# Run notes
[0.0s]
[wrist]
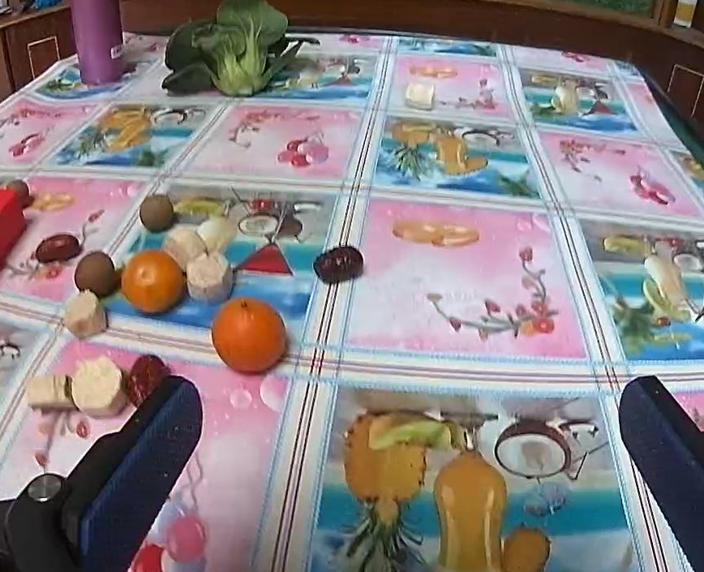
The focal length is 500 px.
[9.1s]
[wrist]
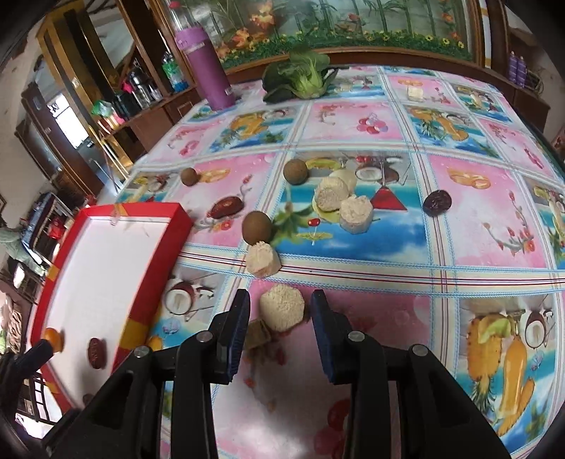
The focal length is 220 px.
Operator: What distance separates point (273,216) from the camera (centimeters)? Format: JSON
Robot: {"result_cm": 18.1}
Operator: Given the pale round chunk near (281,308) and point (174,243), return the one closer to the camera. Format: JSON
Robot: {"result": "pale round chunk near (281,308)"}
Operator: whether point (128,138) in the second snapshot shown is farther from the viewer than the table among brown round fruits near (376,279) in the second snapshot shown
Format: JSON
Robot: {"result": true}
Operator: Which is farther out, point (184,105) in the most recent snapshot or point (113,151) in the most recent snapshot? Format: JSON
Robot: {"result": "point (113,151) in the most recent snapshot"}
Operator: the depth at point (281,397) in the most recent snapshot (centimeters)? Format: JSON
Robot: {"result_cm": 10.1}
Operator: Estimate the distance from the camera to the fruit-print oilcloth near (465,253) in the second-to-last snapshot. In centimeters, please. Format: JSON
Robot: {"result_cm": 29.2}
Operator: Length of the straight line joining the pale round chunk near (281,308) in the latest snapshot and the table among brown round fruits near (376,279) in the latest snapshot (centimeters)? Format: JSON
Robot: {"result_cm": 6.3}
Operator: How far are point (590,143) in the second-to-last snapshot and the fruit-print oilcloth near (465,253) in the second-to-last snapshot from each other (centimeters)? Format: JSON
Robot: {"result_cm": 22.8}
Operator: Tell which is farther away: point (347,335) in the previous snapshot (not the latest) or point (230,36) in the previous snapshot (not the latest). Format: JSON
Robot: {"result": "point (230,36) in the previous snapshot (not the latest)"}
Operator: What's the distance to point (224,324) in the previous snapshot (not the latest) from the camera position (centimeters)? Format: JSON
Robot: {"result_cm": 21.8}
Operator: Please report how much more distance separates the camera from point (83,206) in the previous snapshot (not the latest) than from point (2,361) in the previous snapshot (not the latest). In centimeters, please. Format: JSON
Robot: {"result_cm": 10.5}
